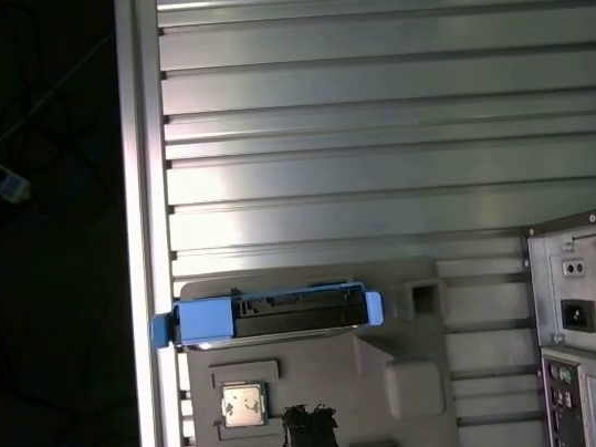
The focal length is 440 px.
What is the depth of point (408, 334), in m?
0.366
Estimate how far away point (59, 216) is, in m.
1.183
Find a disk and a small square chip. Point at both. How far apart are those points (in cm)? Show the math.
Disk: pixel (267, 314), depth ~ 21.9 cm
Small square chip: pixel (243, 404), depth ~ 34.9 cm
Difference in the image plane ~ 8.8 cm
Depth difference = 34.9 - 21.9 = 13.0 cm
Total distance = sqrt(difference in the image plane**2 + depth difference**2) = sqrt(8.8**2 + 13.0**2) = 15.7 cm
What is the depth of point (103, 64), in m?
1.207
